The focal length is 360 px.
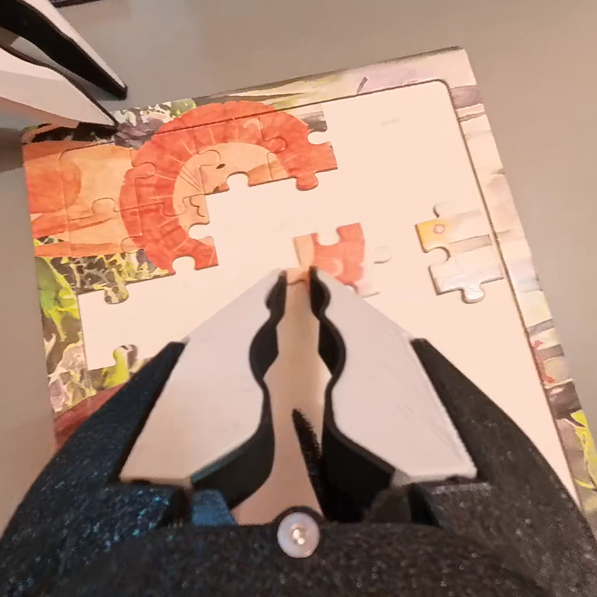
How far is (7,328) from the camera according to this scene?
0.506ft

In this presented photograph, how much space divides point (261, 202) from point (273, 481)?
0.121 meters

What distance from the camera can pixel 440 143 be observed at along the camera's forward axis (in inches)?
6.72

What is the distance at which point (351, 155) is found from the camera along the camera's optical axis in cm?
17.0

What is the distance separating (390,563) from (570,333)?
0.152 metres

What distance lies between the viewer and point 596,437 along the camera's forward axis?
0.146 m

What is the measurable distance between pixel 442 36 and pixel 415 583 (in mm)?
224

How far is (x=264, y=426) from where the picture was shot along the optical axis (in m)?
0.072

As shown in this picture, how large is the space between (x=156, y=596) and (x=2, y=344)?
6.05 inches

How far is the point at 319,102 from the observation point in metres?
0.175

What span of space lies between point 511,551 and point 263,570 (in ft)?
0.121

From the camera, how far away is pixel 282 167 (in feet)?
0.552

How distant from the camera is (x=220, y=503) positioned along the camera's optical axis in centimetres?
5.8

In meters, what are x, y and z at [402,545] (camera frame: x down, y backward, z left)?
(0.035, -0.049, -0.015)

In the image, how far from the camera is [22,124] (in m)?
0.172

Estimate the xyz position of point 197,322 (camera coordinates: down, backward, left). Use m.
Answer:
(0.011, -0.155, 0.044)

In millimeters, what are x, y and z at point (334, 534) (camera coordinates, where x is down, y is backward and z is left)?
(34, -51, -5)
